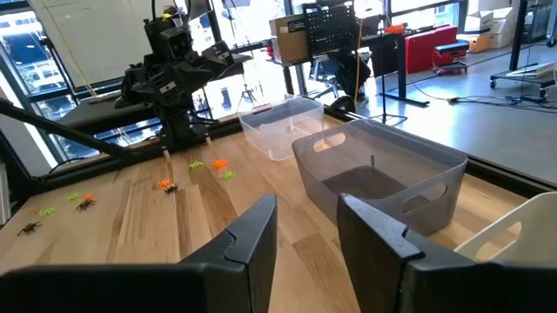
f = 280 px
If someone looks at this photo as it is, which side, right or left, should they search for the white bin at [533, 248]?
right
Is the white bin at [533, 248] closer to the image's right edge than to its left edge?
yes
Which of the gripper's sides, left or right, faces away from the green spider at [227, 176] from the wrist camera's view?
right
